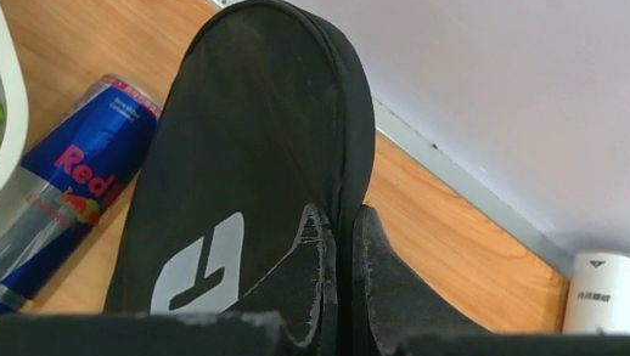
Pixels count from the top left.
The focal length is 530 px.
Question: Give the depth of the surface at (408, 294) relative to the camera. In metres, please.
Answer: 0.086 m

Question: The drink can at (45, 199) is how far from the camera (metres)?
Answer: 0.266 m

Question: what is distance of the surface at (378, 103) to the camera
In metres, please.
Answer: 0.437 m

Question: Find the distance between the surface at (237, 92) and the camera. In metres, please.
Answer: 0.195 m

Question: Between the surface at (237, 92) and the drink can at (45, 199), how far is it (metres)?
Answer: 0.132 m

Question: What's nearer the camera in this picture, the surface at (140, 27) or the surface at (436, 178)?
Answer: the surface at (140, 27)

Question: Report the point-to-point distance between the surface at (378, 103) and the surface at (140, 27). In metres, please.
Answer: 0.193 m

